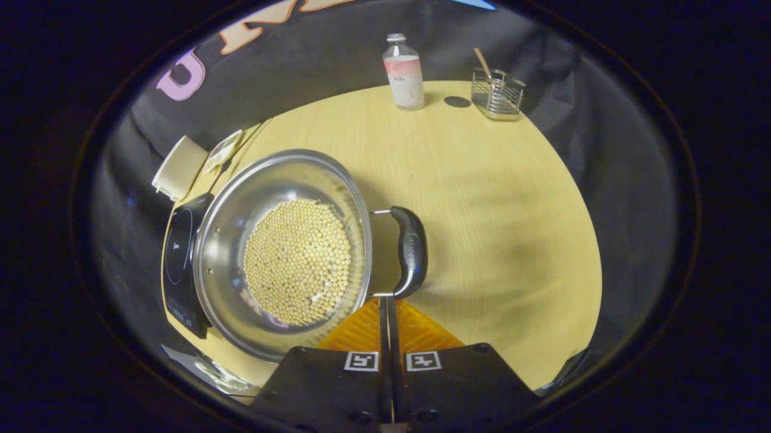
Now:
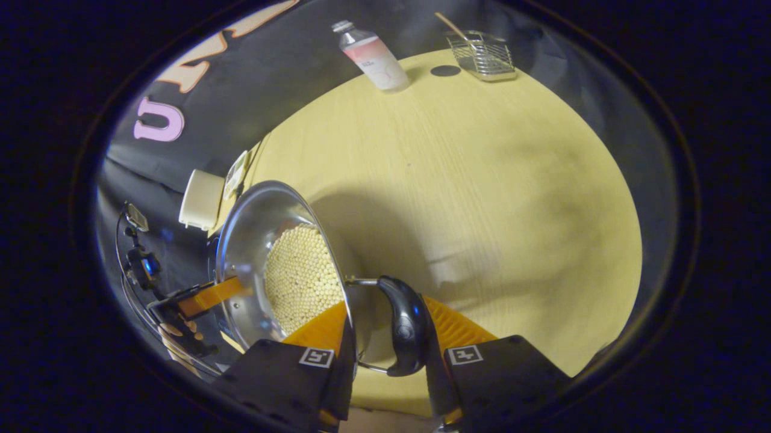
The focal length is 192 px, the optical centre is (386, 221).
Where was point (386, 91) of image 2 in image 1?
[401, 108]
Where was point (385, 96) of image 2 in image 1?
[399, 112]
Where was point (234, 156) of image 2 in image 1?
[226, 132]
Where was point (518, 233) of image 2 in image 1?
[494, 238]
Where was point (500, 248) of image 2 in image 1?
[478, 247]
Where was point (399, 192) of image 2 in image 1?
[400, 193]
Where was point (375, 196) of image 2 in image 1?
[377, 193]
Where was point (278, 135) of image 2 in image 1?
[282, 122]
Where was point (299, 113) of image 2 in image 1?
[309, 107]
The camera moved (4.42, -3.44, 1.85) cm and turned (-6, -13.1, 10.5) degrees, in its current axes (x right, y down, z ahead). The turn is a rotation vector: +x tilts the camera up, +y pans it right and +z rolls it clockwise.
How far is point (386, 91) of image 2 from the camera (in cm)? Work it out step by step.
Same point in image 1: (401, 108)
Lens distortion: too large to triangulate
Depth by eye ≈ 24.3 cm
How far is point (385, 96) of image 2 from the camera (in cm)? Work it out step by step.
Same point in image 1: (399, 112)
Lens distortion: too large to triangulate
Depth by eye ≈ 25.0 cm
